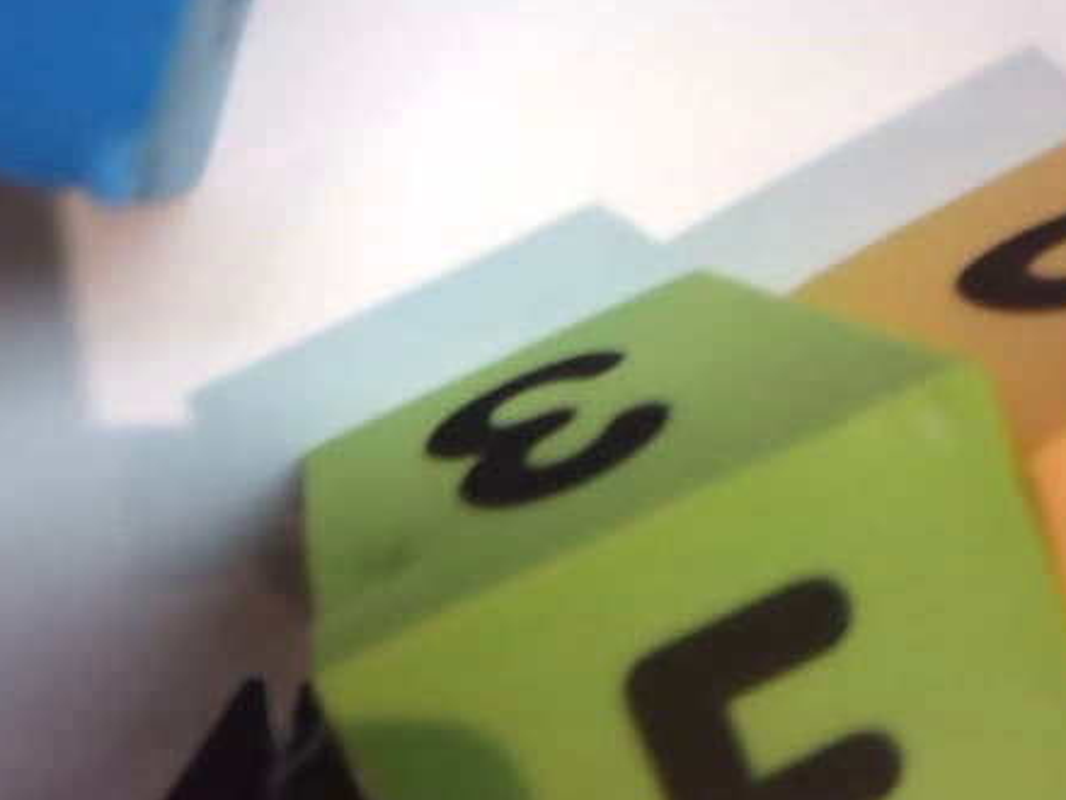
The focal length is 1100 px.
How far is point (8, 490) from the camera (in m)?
0.12
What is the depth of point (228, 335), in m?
0.12
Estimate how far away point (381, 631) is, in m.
0.08
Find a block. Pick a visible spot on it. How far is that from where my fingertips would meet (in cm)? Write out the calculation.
Where the fingertips would meet: at (276, 727), depth ≈ 9.5 cm
Block: at (694, 573), depth ≈ 7.6 cm
Forward = object depth - fingertip depth = 7.6 - 9.5 = -1.9 cm
Right of the fingertips ≈ 3.1 cm
Down from the fingertips ≈ -1.8 cm
Total distance = √(forward² + right² + down²) = √((-1.9)² + 3.1² + (-1.8)²) = 4.1 cm
